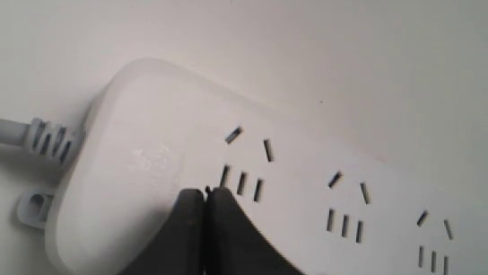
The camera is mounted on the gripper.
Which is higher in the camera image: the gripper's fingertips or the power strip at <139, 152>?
the power strip at <139, 152>
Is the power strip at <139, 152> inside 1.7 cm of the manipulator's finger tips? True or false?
false
